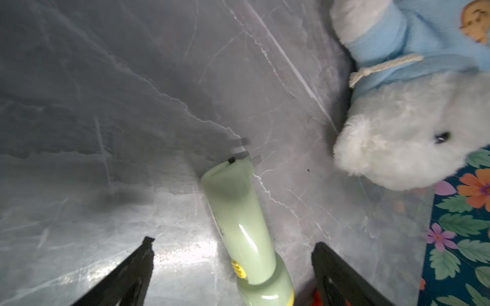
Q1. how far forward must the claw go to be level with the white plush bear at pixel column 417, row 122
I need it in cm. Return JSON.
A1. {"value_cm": 7.7}

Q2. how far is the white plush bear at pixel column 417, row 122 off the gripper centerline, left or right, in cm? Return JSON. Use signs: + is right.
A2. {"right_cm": 15.2}

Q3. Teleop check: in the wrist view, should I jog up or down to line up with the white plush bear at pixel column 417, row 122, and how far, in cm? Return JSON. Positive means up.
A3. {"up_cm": 4.5}

